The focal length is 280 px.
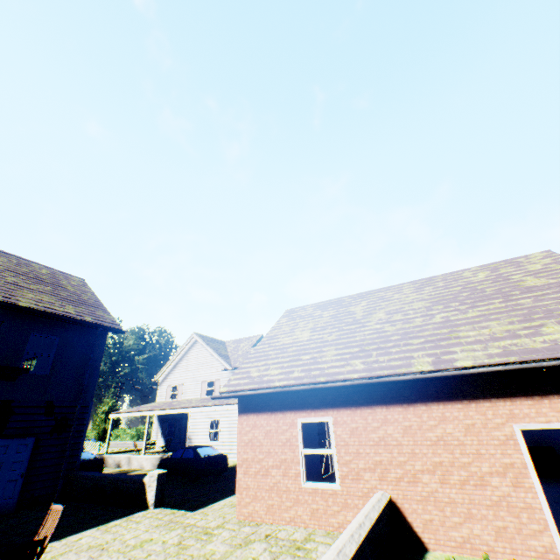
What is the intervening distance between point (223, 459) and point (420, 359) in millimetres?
13758

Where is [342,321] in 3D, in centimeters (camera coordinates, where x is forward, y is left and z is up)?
(1119, -250, -166)

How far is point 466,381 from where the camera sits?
6.42 meters

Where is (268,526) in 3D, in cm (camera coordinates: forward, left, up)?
(710, 30, -624)

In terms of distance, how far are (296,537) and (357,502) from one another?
159 cm

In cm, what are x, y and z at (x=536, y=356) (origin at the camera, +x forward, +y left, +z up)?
(584, -536, -160)

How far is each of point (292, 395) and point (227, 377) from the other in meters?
21.0

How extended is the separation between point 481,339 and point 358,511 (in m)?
5.07

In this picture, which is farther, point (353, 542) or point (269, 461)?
point (269, 461)

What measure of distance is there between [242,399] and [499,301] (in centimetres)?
847

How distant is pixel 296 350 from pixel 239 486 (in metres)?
4.34

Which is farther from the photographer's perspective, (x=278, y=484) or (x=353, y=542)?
(x=278, y=484)

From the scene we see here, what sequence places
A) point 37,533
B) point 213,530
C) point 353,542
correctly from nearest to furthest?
point 353,542 < point 213,530 < point 37,533

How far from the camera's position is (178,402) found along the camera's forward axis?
26250 mm

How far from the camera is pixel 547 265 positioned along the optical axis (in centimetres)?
961

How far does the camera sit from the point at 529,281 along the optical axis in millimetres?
8984

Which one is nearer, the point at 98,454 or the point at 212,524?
the point at 212,524

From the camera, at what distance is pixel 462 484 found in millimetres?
5836

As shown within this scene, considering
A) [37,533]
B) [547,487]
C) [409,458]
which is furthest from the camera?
[547,487]

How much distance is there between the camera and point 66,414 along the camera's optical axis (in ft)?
38.9

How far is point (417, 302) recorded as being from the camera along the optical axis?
34.2 feet

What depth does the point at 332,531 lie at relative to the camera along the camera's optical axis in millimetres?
6570

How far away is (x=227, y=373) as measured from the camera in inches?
1089
